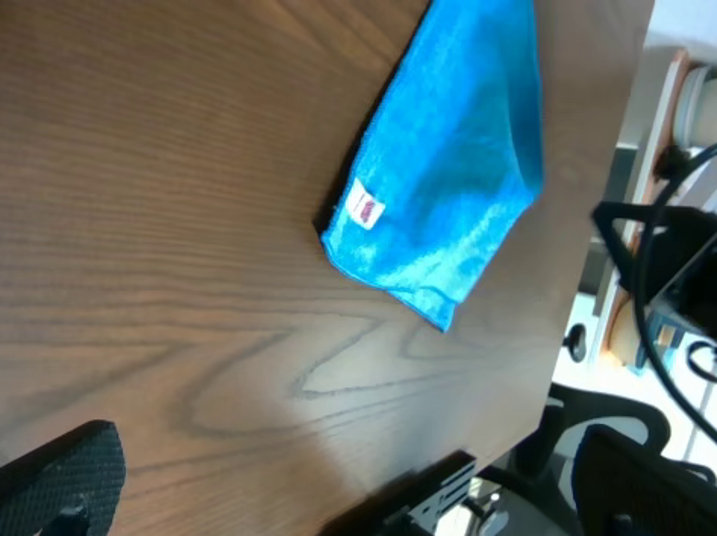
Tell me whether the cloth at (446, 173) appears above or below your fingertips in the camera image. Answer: above
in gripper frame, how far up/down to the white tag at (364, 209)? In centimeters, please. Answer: down 4 cm
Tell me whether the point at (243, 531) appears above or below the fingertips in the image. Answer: below
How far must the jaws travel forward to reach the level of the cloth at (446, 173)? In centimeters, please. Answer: approx. 33 cm
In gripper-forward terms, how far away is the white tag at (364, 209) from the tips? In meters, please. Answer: approx. 0.26 m
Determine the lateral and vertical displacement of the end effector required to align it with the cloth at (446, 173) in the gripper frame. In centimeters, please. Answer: right 8 cm, then down 3 cm
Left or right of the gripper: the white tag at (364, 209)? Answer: right
